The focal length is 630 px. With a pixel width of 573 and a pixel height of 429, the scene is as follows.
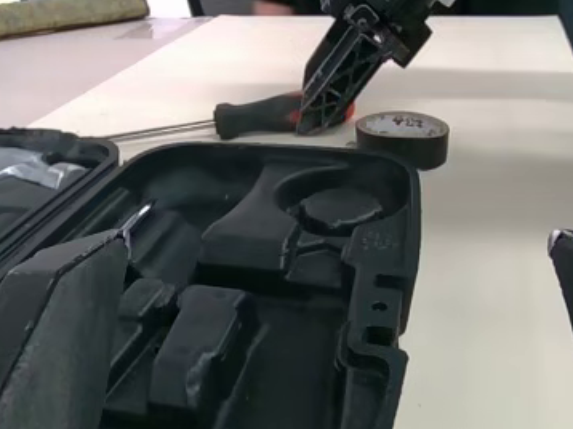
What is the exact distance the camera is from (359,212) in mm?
268

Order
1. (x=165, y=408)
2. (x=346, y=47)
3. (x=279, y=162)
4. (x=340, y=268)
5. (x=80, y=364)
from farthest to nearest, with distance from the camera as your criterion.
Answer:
1. (x=346, y=47)
2. (x=279, y=162)
3. (x=340, y=268)
4. (x=165, y=408)
5. (x=80, y=364)

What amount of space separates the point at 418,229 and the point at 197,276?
0.086 meters

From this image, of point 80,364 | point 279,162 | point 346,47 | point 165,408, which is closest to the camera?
point 80,364

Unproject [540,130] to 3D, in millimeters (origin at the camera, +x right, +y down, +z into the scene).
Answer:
(156, -52, 387)

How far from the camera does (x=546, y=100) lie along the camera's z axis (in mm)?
437

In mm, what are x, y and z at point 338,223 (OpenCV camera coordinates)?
(21, 4, 258)

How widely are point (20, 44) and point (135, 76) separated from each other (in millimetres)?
228

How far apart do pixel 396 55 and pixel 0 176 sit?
22.4 centimetres

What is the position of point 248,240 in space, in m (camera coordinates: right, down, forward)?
(-0.014, 0.010, 0.242)

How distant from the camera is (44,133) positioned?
0.335 meters

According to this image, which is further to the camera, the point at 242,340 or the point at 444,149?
the point at 444,149

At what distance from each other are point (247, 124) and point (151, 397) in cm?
23.8

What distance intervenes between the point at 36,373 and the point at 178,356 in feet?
0.409

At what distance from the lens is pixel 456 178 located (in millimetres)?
333

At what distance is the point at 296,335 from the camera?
0.214 metres

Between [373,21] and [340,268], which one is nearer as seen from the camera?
[340,268]

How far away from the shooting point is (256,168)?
302 millimetres

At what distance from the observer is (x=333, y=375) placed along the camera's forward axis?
19.3cm

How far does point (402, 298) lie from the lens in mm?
205

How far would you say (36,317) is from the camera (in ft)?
0.226

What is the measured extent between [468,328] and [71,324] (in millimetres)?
176

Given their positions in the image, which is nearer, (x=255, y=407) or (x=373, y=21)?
(x=255, y=407)
